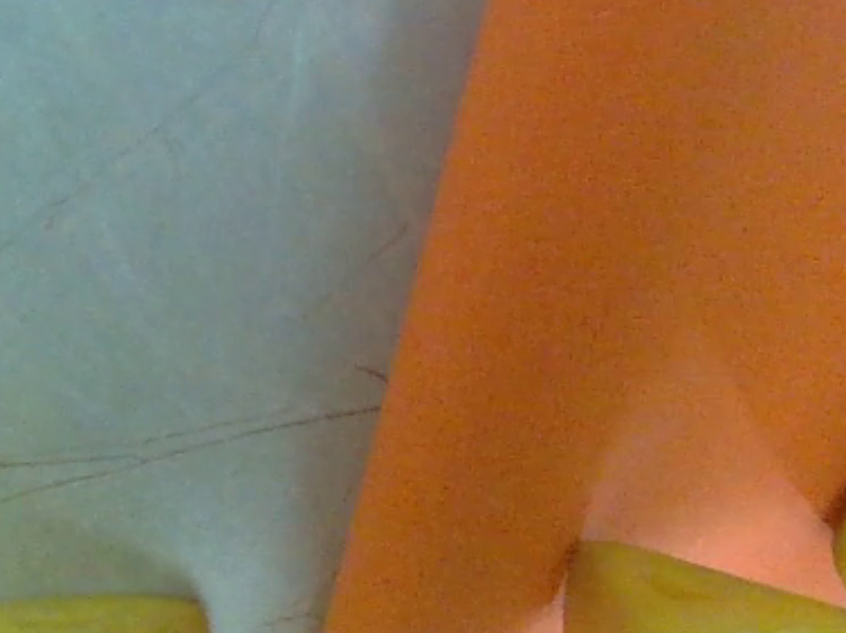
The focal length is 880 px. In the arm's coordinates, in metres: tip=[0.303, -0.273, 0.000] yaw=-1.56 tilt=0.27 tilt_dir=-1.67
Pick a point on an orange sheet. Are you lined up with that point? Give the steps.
Orange sheet: pixel (755, 241)
Where the gripper would land: (358, 590)
Error right in the picture ≈ 0.029 m
Error up in the picture ≈ 0.043 m
Picture right, in the arm's axes = (cos(yaw), sin(yaw)) = (cos(-1.56), sin(-1.56)) = (0.011, -1.000)
Picture up, in the arm's axes = (-sin(yaw), cos(yaw)) = (1.000, 0.011)
Move = error right × picture right + error up × picture up = 0.029 × (0.011, -1.000) + 0.043 × (1.000, 0.011) = (0.043, -0.029) m
New position = tip + move = (0.303, -0.273) + (0.043, -0.029) = (0.346, -0.302) m
Distance to move = √(0.043² + (-0.029)²) = 0.052 m
Lined up (within 0.02 m)? 0.052 ≥ 0.02, so no
